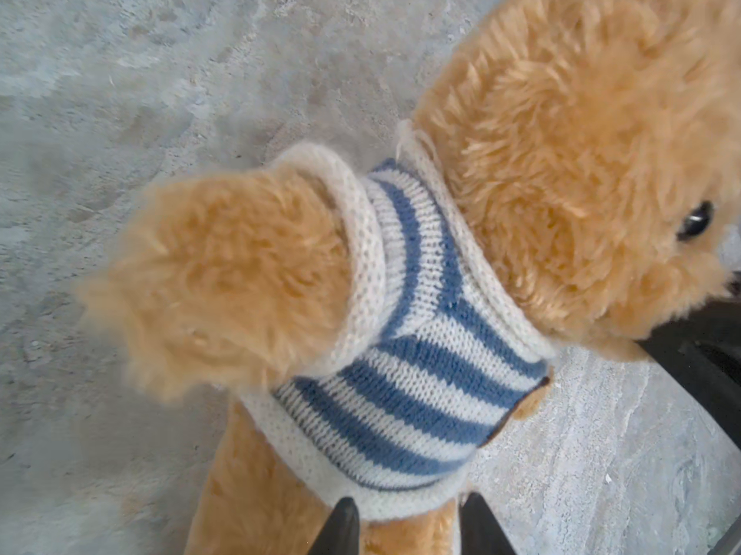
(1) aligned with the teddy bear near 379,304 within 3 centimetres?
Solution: No.
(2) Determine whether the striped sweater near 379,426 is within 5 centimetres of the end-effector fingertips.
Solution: Yes.
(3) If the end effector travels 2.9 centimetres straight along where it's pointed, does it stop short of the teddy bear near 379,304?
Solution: No.
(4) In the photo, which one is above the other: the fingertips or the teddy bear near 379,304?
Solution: The teddy bear near 379,304.
